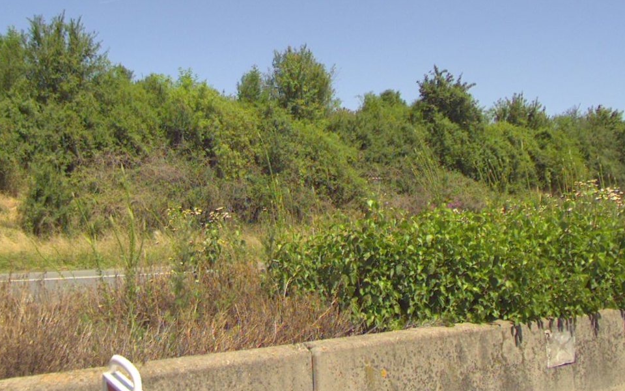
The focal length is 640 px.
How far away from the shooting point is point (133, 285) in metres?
3.78

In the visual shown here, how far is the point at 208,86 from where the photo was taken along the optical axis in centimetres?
3338

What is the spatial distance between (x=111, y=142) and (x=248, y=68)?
12926 mm

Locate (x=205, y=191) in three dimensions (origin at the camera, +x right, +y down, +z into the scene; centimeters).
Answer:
(-476, -18, 2810)

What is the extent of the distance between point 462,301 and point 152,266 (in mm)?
1861

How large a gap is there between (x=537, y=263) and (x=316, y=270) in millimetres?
1338

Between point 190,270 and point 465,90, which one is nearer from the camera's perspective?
point 190,270

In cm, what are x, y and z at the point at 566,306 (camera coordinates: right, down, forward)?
(152, 65, 426)

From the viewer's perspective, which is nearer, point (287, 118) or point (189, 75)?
point (287, 118)

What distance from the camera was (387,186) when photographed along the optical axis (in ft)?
120

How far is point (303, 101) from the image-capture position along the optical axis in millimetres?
38043

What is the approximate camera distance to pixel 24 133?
1016 inches

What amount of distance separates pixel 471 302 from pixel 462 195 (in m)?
36.3

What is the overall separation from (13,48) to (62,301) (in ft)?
71.3

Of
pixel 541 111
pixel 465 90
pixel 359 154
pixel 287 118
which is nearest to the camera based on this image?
pixel 287 118

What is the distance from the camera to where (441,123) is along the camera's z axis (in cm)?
4323

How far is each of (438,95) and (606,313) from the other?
136ft

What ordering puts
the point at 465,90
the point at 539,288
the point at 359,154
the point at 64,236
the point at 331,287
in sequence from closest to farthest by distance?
the point at 331,287, the point at 539,288, the point at 64,236, the point at 359,154, the point at 465,90

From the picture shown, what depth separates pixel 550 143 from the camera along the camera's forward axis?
5399 cm

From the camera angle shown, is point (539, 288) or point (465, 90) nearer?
point (539, 288)

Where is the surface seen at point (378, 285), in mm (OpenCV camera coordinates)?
(369, 503, 3861)

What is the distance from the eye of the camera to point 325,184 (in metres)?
34.3

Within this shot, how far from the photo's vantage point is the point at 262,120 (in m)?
33.0
